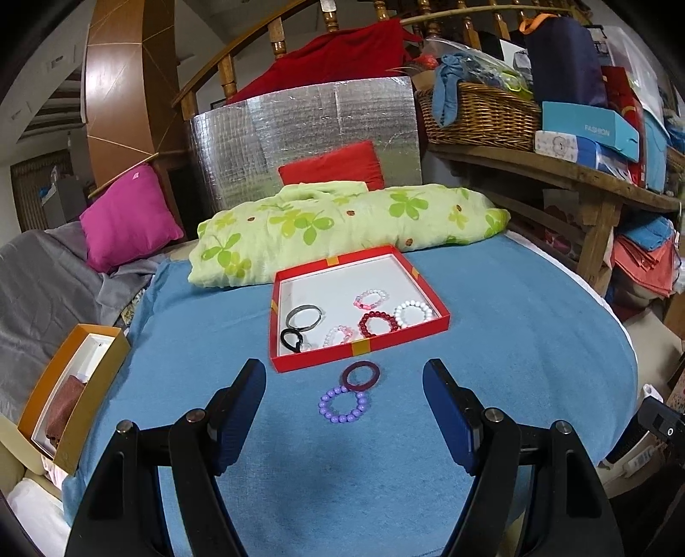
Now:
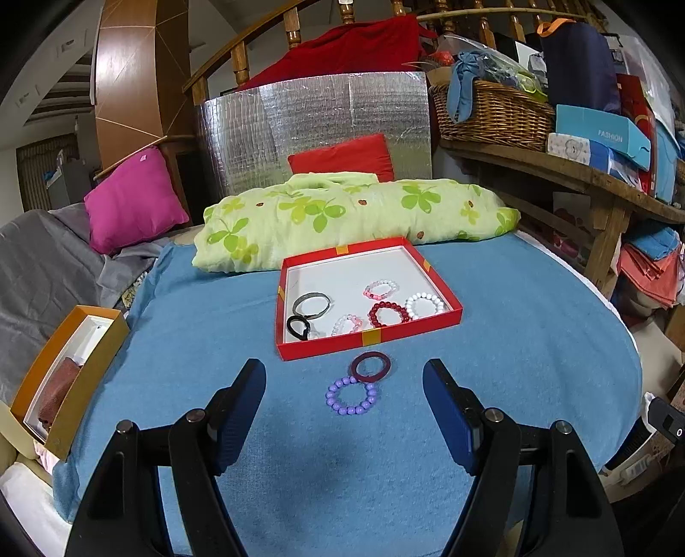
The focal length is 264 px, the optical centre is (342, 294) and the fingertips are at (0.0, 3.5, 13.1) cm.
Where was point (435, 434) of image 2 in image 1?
[425, 440]
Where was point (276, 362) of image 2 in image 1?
[271, 374]
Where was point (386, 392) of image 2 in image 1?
[376, 400]
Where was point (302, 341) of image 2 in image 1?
[295, 353]
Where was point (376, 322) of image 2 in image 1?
[365, 332]
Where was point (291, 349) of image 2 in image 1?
[284, 361]
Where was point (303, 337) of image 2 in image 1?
[296, 349]
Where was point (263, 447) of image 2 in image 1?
[261, 455]
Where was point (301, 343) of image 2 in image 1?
[294, 355]
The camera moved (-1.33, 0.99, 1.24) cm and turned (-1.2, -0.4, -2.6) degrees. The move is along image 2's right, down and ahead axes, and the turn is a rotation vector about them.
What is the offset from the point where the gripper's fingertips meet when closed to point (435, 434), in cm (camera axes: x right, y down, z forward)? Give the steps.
Same point in image 1: (425, 440)
Lens distortion: too large to triangulate
Estimated depth ≈ 23.8 cm
Right of the camera ≈ 9.9 cm
Down from the camera ≈ 14.8 cm
Offset = (right, down, depth) - fingertips = (9.9, 14.8, 23.8) - (0.0, 3.5, 13.1) = (9.9, 11.3, 10.7) cm
Between the fingers? no
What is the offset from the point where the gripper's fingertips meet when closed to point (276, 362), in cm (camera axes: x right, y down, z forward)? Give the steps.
Same point in image 1: (271, 374)
Lens distortion: small
Corrected for the turn = (271, 374) rotated by (1.2, 0.4, 2.6) degrees = (270, 365)
Parallax in x = 270 - 276 = -6 px, too small to triangulate
Estimated depth ≈ 35.2 cm
Right of the camera ≈ -9.2 cm
Down from the camera ≈ 9.6 cm
Offset = (right, down, depth) - fingertips = (-9.2, 9.6, 35.2) - (0.0, 3.5, 13.1) = (-9.2, 6.1, 22.1) cm
Between the fingers? no
